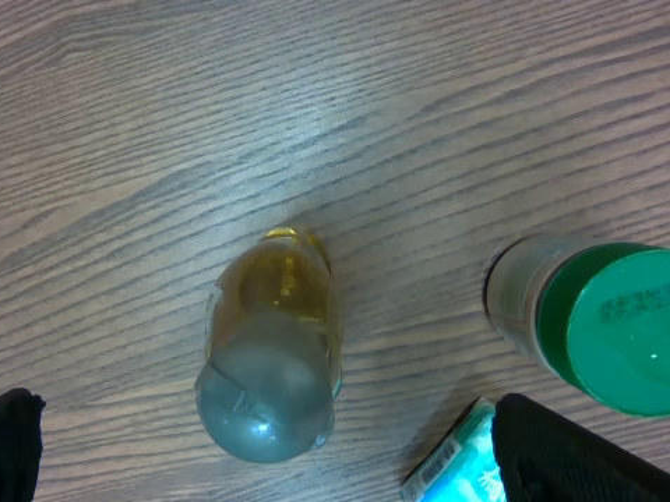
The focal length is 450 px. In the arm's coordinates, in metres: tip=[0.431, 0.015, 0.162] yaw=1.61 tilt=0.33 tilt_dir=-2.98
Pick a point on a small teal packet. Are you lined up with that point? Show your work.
Small teal packet: pixel (455, 476)
Going straight down, the gripper lands at: (275, 414)
Offset right in the picture ≈ 0.089 m
Offset up in the picture ≈ -0.099 m
Picture right, in the arm's axes = (cos(yaw), sin(yaw)) = (cos(1.61), sin(1.61)) = (-0.039, 0.999)
Picture up, in the arm's axes = (-sin(yaw), cos(yaw)) = (-0.999, -0.039)
Move = offset right * picture right + offset up * picture up = 0.089 * (-0.039, 0.999) + (-0.099) * (-0.999, -0.039) = (0.095, 0.093) m
New position = tip + move = (0.431, 0.015) + (0.095, 0.093) = (0.526, 0.108) m
Length of the move = sqrt(0.095^2 + 0.093^2) = 0.133 m
Lined up (within 0.02 m)? 0.133 >= 0.02, so no
